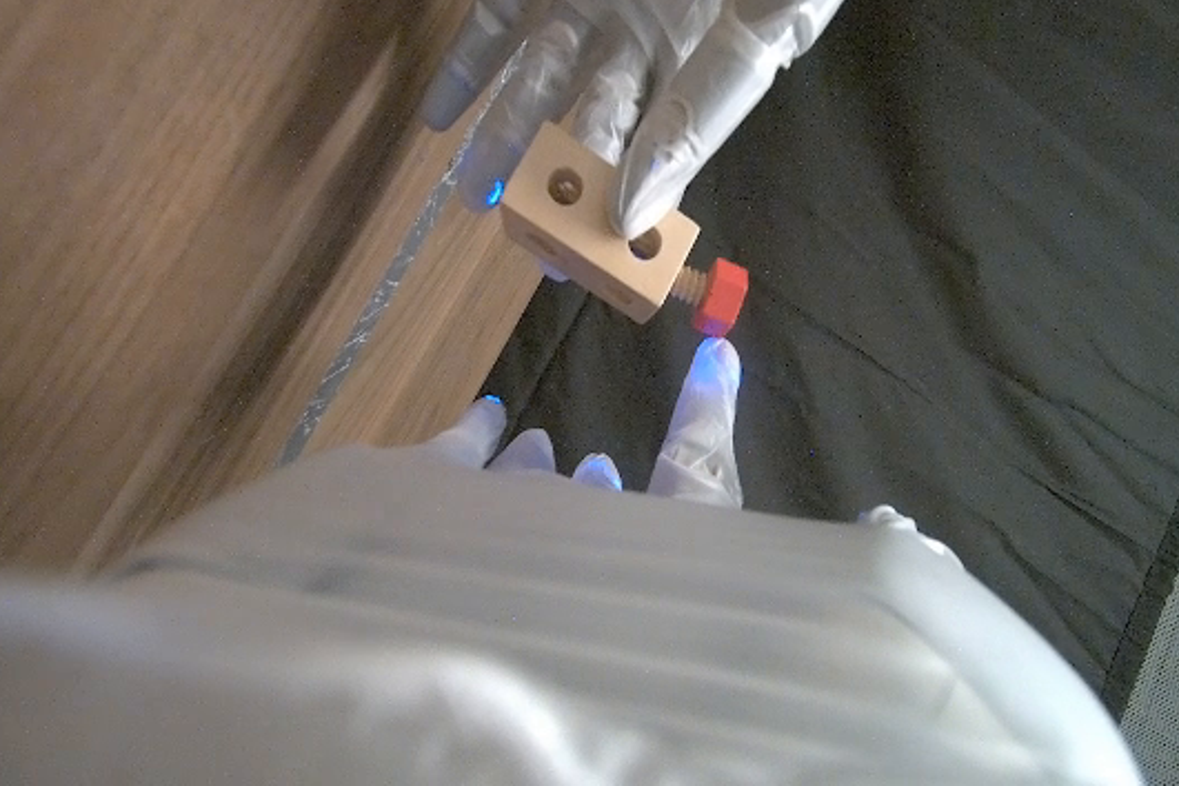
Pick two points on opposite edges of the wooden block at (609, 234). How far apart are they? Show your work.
True size ≈ 5.8 cm
Edges: (517, 170), (674, 280)
Size in the image = √((674 − 517)² + (280 − 170)²) = 192 px
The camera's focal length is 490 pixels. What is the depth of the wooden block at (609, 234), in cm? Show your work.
Depth = focal length × true size / size in the image = 490 × 5.8 / 192 = 14.8 cm
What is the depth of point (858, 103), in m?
0.626
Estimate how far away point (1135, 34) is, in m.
0.666
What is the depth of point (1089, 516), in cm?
59.4
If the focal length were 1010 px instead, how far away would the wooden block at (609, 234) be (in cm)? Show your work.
Depth = focal length × true size / size in the image = 1010 × 5.8 / 192 = 30.5 cm
